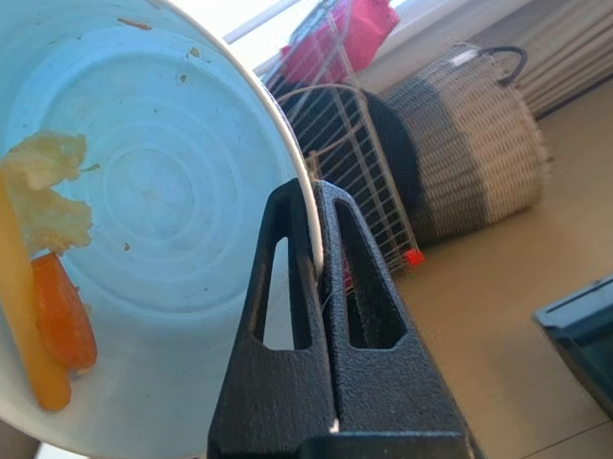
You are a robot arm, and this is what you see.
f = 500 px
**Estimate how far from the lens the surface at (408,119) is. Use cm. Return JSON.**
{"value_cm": 106.5}

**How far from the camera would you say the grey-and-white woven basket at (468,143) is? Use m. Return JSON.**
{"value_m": 1.038}

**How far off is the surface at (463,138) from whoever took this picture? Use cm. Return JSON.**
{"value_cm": 103.9}

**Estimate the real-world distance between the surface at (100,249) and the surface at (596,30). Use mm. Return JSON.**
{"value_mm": 1374}

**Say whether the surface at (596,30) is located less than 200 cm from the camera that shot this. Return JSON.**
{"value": true}

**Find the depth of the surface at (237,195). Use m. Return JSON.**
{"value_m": 0.157}

